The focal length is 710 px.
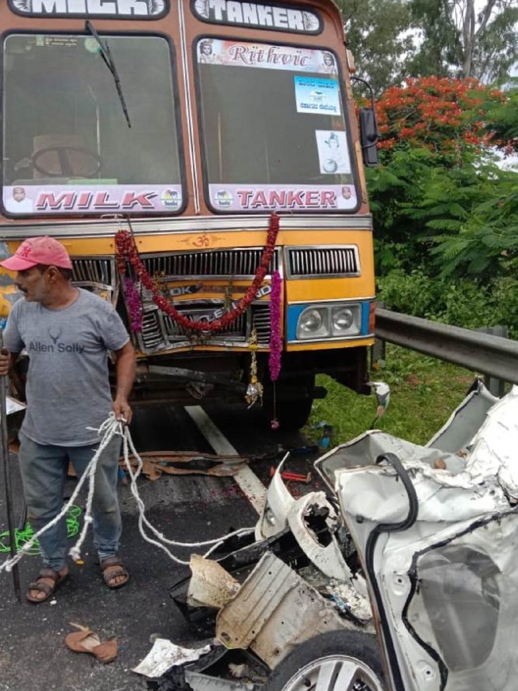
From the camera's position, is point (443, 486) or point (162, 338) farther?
point (162, 338)

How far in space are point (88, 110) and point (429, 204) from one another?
5.29 metres

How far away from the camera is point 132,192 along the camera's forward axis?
15.0 ft

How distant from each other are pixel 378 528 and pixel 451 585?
26 cm

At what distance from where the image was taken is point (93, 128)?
4696mm

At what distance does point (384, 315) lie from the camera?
6.91m

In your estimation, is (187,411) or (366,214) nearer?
(366,214)

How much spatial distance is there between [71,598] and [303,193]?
298 cm

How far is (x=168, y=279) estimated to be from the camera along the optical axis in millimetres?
4540

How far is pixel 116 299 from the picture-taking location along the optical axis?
14.4 feet

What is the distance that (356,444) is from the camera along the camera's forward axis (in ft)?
8.76

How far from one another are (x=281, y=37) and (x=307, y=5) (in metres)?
0.35

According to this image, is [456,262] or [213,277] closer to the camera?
[213,277]

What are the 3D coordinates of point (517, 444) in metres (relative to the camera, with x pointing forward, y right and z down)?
(2.27, 0.83, 0.32)

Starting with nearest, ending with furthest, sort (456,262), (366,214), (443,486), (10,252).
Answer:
1. (443,486)
2. (10,252)
3. (366,214)
4. (456,262)

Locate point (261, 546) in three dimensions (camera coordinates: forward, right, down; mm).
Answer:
(3144, 11, 899)

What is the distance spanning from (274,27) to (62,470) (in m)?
3.41

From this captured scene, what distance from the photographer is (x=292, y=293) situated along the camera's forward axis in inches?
181

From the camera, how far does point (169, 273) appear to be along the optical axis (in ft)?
14.9

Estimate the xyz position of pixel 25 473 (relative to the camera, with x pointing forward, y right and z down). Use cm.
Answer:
(363, -121, 66)

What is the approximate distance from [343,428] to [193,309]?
2.28 meters

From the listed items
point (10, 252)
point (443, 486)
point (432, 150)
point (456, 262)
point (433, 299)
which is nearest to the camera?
point (443, 486)

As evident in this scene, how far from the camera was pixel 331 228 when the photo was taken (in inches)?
191
